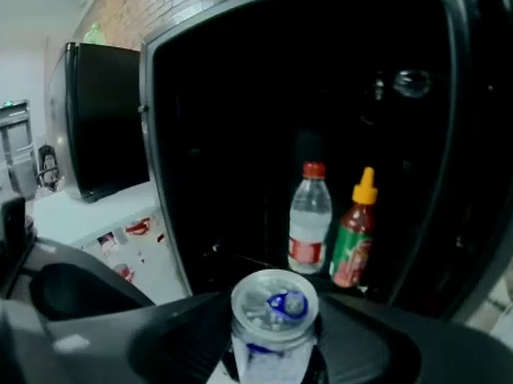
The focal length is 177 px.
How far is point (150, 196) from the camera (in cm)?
44.1
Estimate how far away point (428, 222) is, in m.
0.118
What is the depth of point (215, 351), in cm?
7.5
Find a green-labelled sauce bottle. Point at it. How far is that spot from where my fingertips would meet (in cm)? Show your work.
Where the fingertips would meet: at (261, 295), depth ≈ 10.7 cm
Green-labelled sauce bottle: at (353, 233), depth ≈ 22.5 cm
Forward = object depth − fingertip depth = 22.5 − 10.7 = 11.8 cm
Right of the fingertips ≈ 11.5 cm
Down from the fingertips ≈ -2.5 cm
Total distance = √(forward² + right² + down²) = √(11.8² + 11.5² + (-2.5)²) = 16.7 cm
